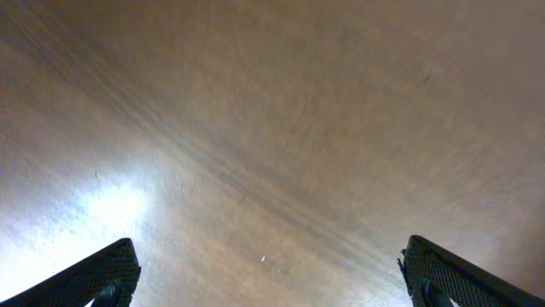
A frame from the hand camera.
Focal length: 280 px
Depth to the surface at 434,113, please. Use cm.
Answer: Approximately 21.5 centimetres
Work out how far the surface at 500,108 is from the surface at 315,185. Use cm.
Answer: Approximately 15.1 centimetres
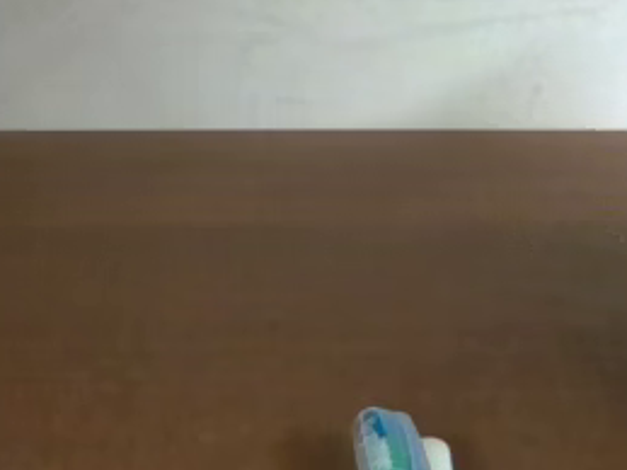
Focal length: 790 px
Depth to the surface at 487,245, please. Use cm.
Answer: Approximately 47.7 centimetres
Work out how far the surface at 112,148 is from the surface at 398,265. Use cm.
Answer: Approximately 26.5 centimetres
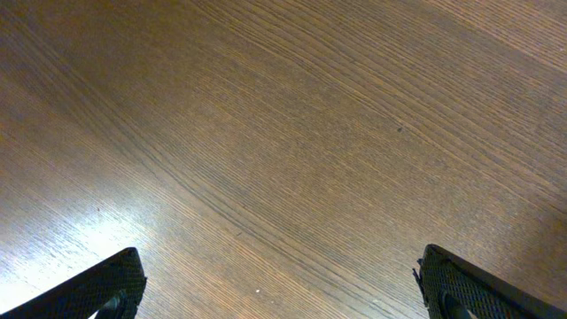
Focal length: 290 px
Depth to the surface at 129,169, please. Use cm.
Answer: Approximately 30.7 centimetres
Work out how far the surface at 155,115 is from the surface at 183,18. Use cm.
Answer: Approximately 10.5 centimetres
